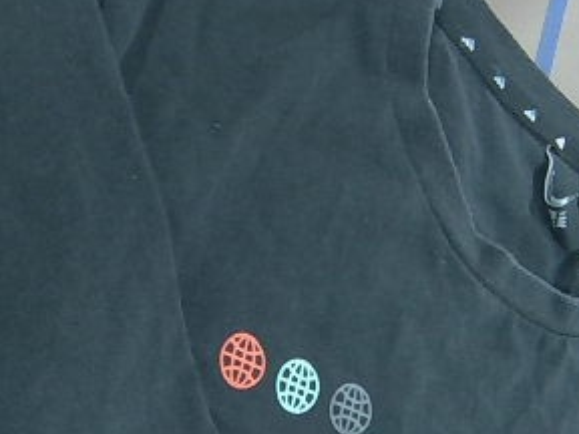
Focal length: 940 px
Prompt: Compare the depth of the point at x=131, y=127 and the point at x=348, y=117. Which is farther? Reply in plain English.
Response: the point at x=348, y=117

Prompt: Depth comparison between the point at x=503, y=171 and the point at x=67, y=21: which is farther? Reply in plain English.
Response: The farther one is the point at x=503, y=171.

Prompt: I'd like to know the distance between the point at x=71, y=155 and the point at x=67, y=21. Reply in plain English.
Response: I get 39 mm.

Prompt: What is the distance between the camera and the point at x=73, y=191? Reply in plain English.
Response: 265 mm.

